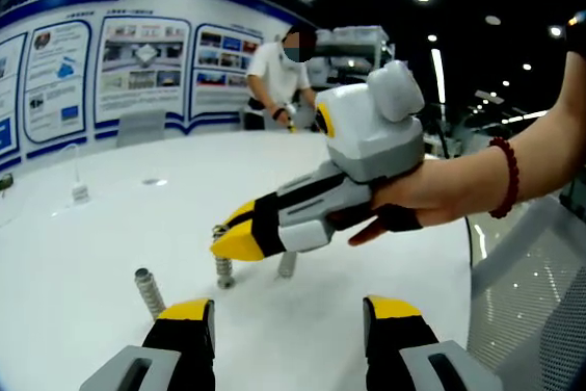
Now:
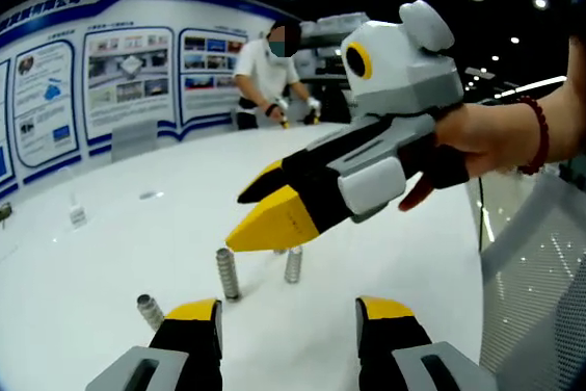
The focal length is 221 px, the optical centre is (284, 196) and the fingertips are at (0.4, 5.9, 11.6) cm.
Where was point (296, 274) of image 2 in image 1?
[290, 269]
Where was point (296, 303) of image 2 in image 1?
[288, 296]
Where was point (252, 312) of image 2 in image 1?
[246, 302]
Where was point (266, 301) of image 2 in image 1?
[260, 292]
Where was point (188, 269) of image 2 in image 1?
[185, 255]
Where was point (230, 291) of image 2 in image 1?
[224, 279]
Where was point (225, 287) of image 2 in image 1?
[220, 275]
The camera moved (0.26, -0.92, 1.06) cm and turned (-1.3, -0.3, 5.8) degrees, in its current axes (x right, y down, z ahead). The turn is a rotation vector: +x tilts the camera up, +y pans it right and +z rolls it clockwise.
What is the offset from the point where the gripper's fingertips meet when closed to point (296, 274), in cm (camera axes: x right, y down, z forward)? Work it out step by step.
Same point in image 1: (290, 269)
Lens distortion: small
Without the rotation = (290, 269) rotated by (1.3, 0.3, -5.8) degrees = (298, 262)
Parallax in y = 262 - 274 = -12 px
Pixels from centre = 262 - 196 = 66 px
Depth = (focal length · move down - pixels from centre · move ahead) / parallax = (221 · (-0.92) - 66 · 1.06) / (-12) = (-203.32 - 69.96) / (-12) = -273.28 / (-12) = 22.8 cm
Right of the camera ≈ 1.3 cm
Down from the camera ≈ 8.4 cm
From the fingertips = (right, down, depth) - fingertips = (1.3, 8.4, 22.8) - (0.4, 5.9, 11.6) = (0.9, 2.5, 11.2) cm
Would closing now pinch that exact spot? no
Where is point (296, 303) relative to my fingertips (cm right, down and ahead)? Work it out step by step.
Same point in image 1: (288, 296)
Lens distortion: too large to triangulate
Estimated depth ≈ 19.1 cm
Right of the camera ≈ 1.1 cm
Down from the camera ≈ 10.0 cm
From the fingertips = (right, down, depth) - fingertips = (1.1, 10.0, 19.1) - (0.4, 5.9, 11.6) = (0.7, 4.1, 7.5) cm
Would closing now pinch that exact spot? no
